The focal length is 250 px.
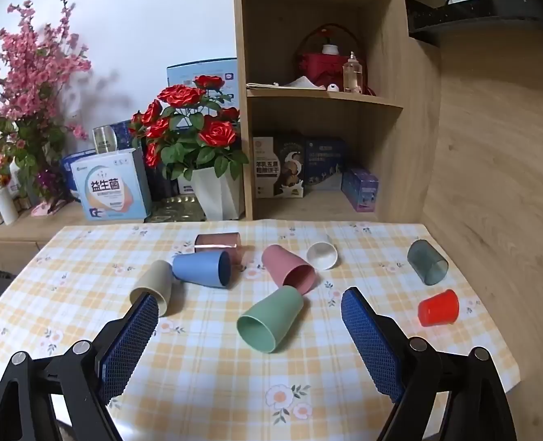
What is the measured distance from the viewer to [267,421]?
0.253 m

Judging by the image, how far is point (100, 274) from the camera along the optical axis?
491mm

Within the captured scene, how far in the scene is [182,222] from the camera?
0.763 meters

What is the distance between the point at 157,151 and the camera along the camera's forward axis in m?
0.576

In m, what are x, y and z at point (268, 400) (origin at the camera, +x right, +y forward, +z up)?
(0.002, 0.283, -0.246)

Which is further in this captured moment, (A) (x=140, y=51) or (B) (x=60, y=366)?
(A) (x=140, y=51)

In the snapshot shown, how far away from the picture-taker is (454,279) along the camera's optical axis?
48.4cm

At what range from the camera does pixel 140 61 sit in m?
0.767

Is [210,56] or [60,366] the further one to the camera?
[210,56]

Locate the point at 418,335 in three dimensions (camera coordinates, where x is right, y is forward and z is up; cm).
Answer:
(27.1, 36.4, -20.3)

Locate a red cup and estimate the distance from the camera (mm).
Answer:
[439,307], 362 mm

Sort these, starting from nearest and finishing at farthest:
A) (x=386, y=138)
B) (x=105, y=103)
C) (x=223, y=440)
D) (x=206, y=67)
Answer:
1. (x=223, y=440)
2. (x=386, y=138)
3. (x=206, y=67)
4. (x=105, y=103)

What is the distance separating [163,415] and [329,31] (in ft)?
3.430

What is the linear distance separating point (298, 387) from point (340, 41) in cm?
97.7

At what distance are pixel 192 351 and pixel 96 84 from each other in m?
1.126

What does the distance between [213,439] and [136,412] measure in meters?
0.118

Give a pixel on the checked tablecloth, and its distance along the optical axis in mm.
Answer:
[211, 386], 297 mm

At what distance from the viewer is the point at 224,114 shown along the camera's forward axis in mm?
640

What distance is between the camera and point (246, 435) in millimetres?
233
